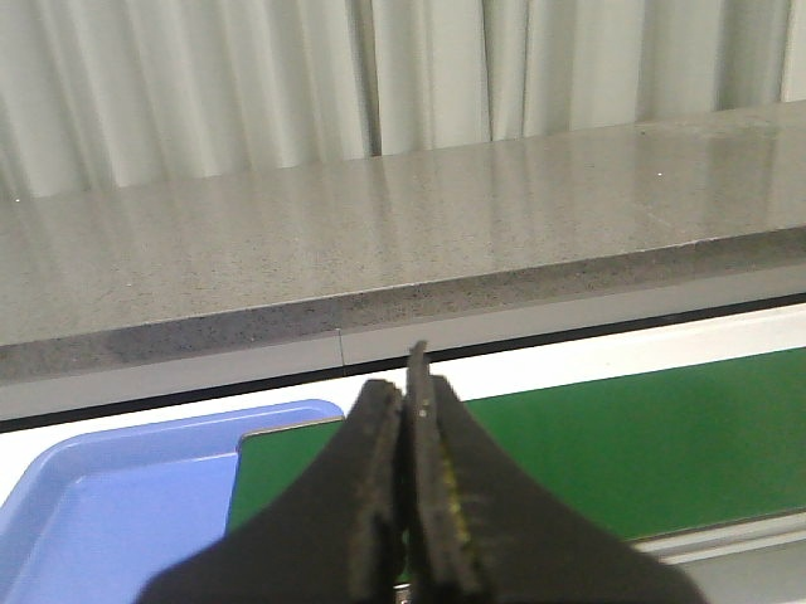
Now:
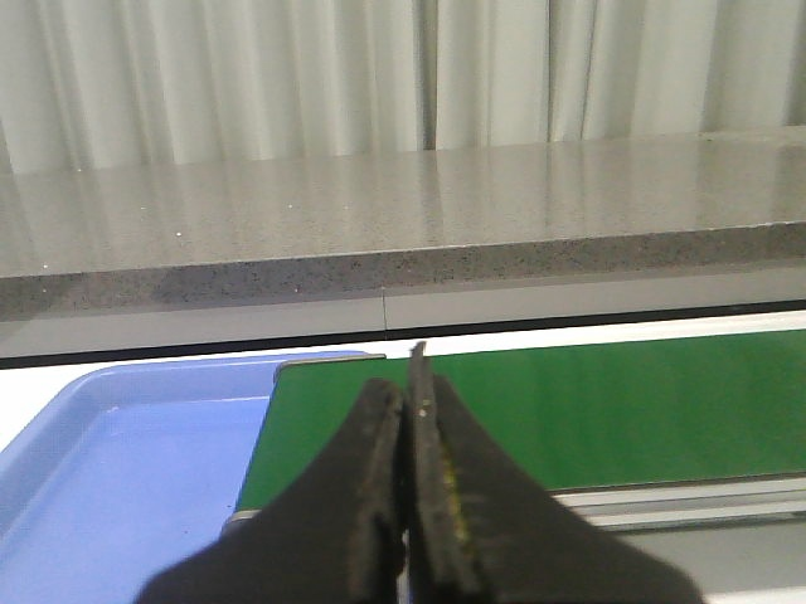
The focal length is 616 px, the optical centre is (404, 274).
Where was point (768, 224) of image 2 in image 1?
[695, 242]
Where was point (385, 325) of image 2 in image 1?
[343, 360]
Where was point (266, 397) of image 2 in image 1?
[232, 453]
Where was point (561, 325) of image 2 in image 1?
[510, 348]
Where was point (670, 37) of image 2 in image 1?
[602, 33]
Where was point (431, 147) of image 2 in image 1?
[377, 153]
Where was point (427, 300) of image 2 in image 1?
[382, 336]
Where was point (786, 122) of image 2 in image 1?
[715, 107]
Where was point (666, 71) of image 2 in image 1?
[600, 66]
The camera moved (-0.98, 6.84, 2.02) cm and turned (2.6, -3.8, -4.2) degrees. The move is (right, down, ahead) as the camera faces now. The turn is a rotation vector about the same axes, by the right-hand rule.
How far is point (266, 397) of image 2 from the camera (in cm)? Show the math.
Same point in image 1: (232, 453)
Lens distortion: small
Corrected for the turn = (232, 453) rotated by (-2.6, 3.8, 4.2) degrees = (260, 469)
Parallax in y = 469 - 397 = 72 px
Pixels from centre = 469 - 274 = 195 px
Depth = (focal length · move down - pixels from centre · move ahead) / parallax = (616 · 6.84 - 195 · 2.02) / 72 = (4213.44 - 393.9) / 72 = 3819.54 / 72 = 53.0 cm
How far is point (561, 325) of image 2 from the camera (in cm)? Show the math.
Same point in image 1: (510, 348)
Lens distortion: small
Corrected for the turn = (510, 348) rotated by (-2.6, 3.8, 4.2) degrees = (547, 387)
Parallax in y = 387 - 325 = 62 px
Pixels from centre = 387 - 274 = 113 px
Depth = (focal length · move down - pixels from centre · move ahead) / parallax = (616 · 6.84 - 113 · 2.02) / 62 = (4213.44 - 228.26) / 62 = 3985.18 / 62 = 64.3 cm
